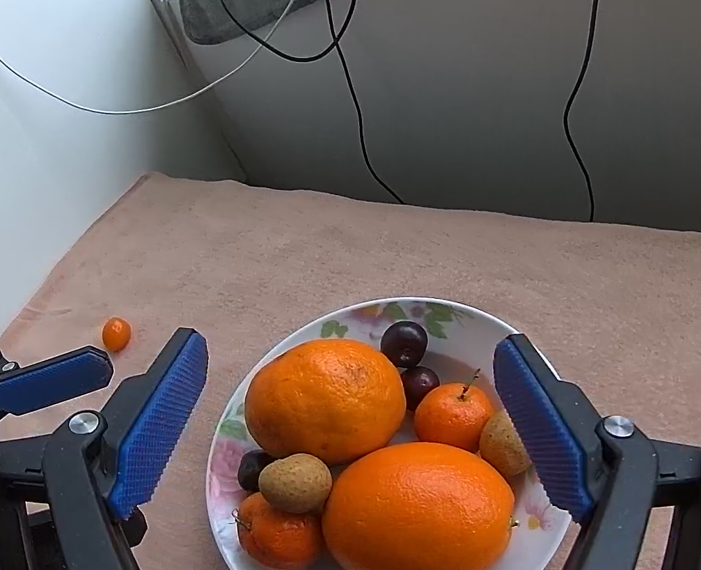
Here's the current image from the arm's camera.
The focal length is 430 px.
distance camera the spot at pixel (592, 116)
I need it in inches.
Close to 12.3 in.

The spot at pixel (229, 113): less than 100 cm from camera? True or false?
true

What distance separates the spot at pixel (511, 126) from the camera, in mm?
Maybe 362 mm.

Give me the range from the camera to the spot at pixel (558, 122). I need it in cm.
Looks like 33.4 cm.

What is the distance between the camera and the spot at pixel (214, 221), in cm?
The depth is 39.1 cm.

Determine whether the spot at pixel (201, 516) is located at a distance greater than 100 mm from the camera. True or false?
true

